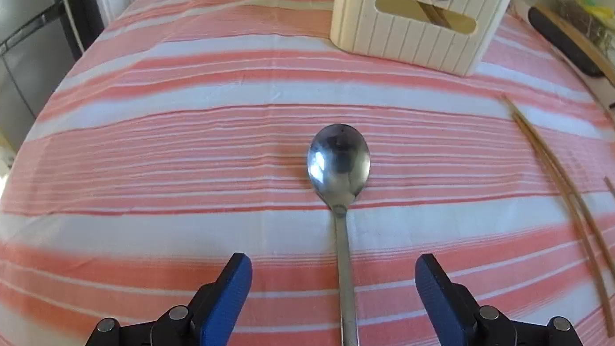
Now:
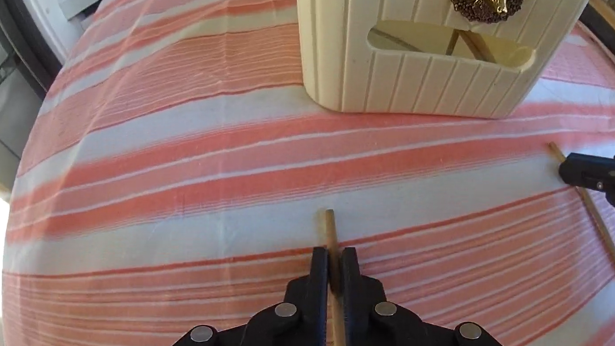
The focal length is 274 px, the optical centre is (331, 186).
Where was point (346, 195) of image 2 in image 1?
[354, 86]
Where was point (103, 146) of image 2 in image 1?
[176, 51]
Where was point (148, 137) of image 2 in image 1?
[217, 48]
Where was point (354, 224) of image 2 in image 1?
[358, 98]
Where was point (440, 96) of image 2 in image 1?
[417, 49]
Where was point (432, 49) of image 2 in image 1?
[412, 16]
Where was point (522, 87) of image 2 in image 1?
[472, 49]
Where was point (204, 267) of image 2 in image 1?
[253, 107]
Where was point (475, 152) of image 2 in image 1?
[440, 85]
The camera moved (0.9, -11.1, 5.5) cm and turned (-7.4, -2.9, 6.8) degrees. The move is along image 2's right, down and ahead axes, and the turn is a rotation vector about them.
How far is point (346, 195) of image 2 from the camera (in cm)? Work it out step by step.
Match in image 1: (354, 86)
Lens distortion: small
Without the rotation = (354, 86) rotated by (7.4, 2.9, -6.8) degrees = (355, 40)
Parallax in y = 40 − 195 = -155 px
Pixels from centre = 40 − 186 = -146 px
Depth = (focal length × move down − pixels from centre × move ahead) / parallax = (274 × (-11.1) − (-146) × 5.5) / (-155) = (-3041.4 − (-803)) / (-155) = -2238.4 / (-155) = 14.4 cm
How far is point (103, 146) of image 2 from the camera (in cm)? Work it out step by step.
Match in image 1: (176, 51)
Lens distortion: too large to triangulate
Estimated depth ≈ 14.7 cm
